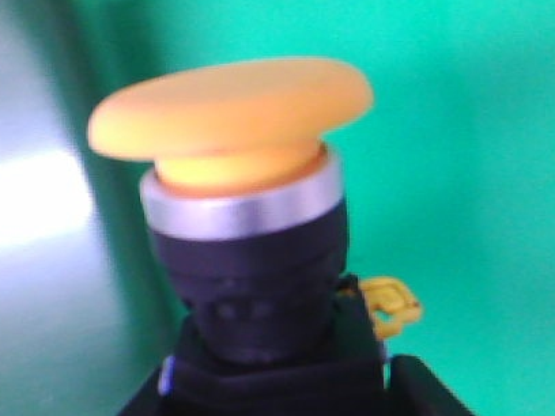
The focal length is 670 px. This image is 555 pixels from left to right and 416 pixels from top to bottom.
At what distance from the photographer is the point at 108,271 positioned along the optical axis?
0.184 meters

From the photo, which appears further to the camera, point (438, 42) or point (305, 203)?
point (438, 42)

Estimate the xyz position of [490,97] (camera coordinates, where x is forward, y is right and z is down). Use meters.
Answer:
(0.242, 0.076, -0.040)

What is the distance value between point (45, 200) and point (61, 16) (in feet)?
0.159

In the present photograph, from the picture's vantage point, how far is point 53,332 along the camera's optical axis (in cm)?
18.5

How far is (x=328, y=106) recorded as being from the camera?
0.297 feet

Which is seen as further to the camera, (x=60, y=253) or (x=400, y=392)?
(x=60, y=253)

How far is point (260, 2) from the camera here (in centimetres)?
23.5

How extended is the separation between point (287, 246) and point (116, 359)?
11.3 cm

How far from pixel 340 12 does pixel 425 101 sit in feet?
0.141

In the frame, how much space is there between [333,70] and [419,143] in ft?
0.507

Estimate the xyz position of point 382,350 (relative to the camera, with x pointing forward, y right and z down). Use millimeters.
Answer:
(99, 16, 21)

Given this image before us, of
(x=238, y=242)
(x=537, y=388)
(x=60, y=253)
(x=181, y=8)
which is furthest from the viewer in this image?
(x=537, y=388)

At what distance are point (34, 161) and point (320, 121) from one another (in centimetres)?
11.4

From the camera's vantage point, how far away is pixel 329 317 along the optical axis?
103mm

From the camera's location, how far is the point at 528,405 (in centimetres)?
25.6

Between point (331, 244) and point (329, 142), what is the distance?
0.151 metres

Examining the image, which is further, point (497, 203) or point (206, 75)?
point (497, 203)

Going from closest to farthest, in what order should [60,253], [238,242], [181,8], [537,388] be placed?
[238,242]
[60,253]
[181,8]
[537,388]

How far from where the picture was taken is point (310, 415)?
0.316 feet

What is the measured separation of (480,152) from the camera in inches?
9.62

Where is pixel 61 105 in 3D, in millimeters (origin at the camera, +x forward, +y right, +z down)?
(180, -57, -27)

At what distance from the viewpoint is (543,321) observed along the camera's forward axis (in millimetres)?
252
